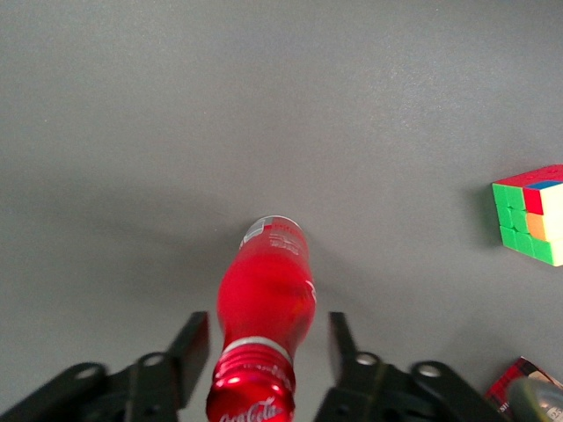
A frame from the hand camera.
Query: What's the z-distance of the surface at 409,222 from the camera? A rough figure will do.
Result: about 286 mm
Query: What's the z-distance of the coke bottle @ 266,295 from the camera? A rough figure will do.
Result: about 160 mm
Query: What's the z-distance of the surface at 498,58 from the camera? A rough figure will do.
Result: about 263 mm
